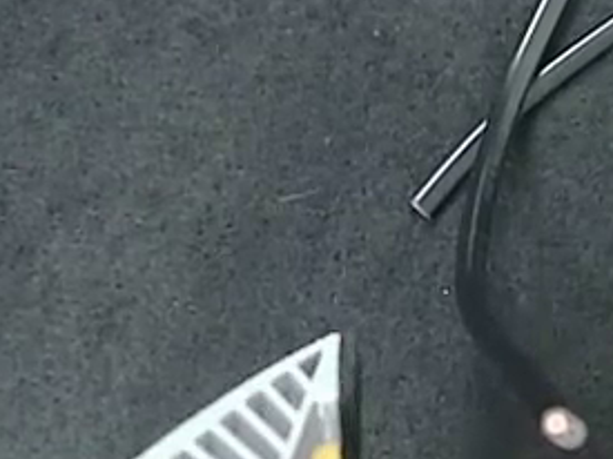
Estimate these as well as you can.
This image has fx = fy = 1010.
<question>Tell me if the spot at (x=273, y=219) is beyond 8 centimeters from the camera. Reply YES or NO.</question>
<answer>YES</answer>
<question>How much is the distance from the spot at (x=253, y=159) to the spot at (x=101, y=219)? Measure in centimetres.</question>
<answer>2.8 centimeters</answer>
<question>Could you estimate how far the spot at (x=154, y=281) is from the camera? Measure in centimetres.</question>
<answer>17.8 centimeters</answer>
